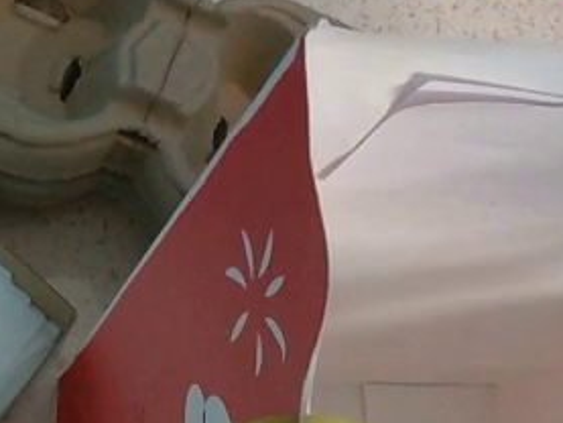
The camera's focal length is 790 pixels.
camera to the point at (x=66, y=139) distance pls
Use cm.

26.6cm

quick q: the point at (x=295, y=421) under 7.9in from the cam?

yep

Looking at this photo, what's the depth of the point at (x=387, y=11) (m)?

0.459m

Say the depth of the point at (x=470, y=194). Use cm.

16.7cm

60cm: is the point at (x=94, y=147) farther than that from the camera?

nope

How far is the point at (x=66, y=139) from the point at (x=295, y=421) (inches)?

7.8in

